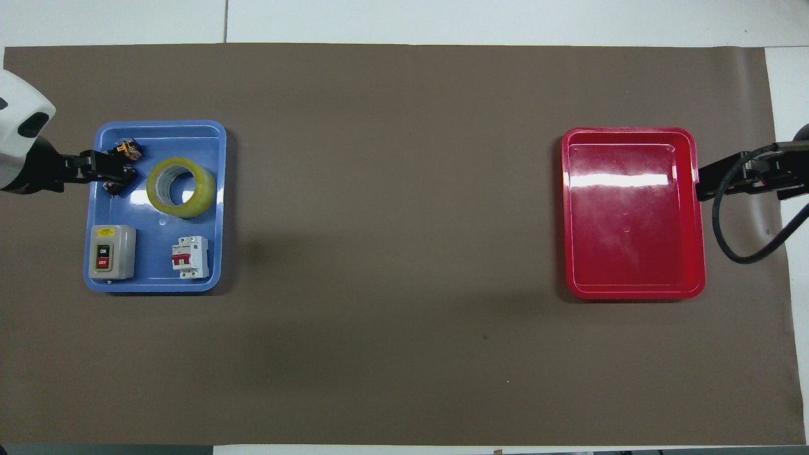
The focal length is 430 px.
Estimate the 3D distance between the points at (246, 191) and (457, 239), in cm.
43.3
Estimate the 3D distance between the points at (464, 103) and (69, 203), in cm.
81.9
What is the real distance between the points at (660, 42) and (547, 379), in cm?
72.7
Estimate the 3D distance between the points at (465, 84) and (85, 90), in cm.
78.0
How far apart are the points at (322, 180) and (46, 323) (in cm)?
59.8
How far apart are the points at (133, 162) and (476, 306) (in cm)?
72.9
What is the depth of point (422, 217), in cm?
85.9
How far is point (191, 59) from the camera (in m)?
0.893
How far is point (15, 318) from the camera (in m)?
0.842
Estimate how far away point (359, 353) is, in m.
0.836
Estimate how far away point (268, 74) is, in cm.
89.0
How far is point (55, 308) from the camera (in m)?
0.843
